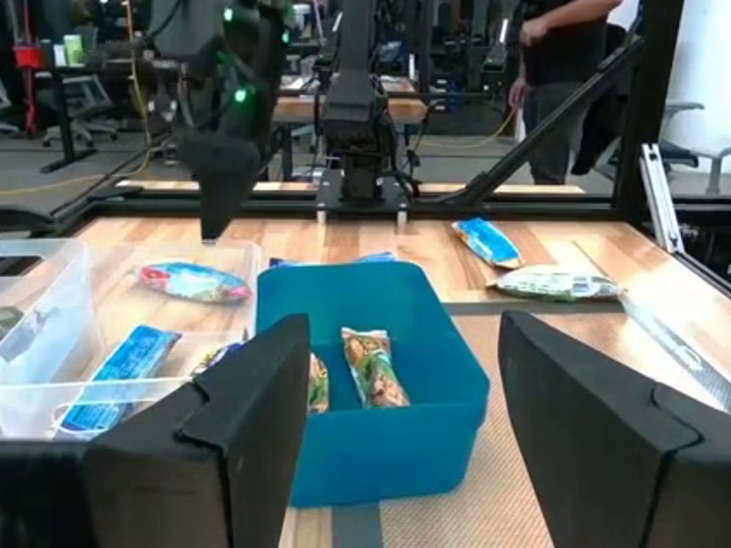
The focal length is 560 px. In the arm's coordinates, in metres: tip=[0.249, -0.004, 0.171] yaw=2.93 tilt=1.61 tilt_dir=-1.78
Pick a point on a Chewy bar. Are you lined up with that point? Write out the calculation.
Chewy bar: pixel (137, 358)
Spot straight below the gripper: below the picture
Offset right in the picture ≈ -0.165 m
Offset up in the picture ≈ 0.247 m
Picture right, in the arm's axes = (cos(yaw), sin(yaw)) = (cos(2.93), sin(2.93)) = (-0.978, 0.210)
Picture up, in the arm's axes = (-sin(yaw), cos(yaw)) = (-0.210, -0.978)
Move = offset right × picture right + offset up × picture up = -0.165 × (-0.978, 0.210) + 0.247 × (-0.210, -0.978) = (0.110, -0.276) m
Target = tip + move = (0.249, -0.004) + (0.110, -0.276) = (0.359, -0.280) m
Length of the move = √(0.110² + (-0.276)²) = 0.297 m
Lined up (within 0.02 m)? 0.297 ≥ 0.02, so no
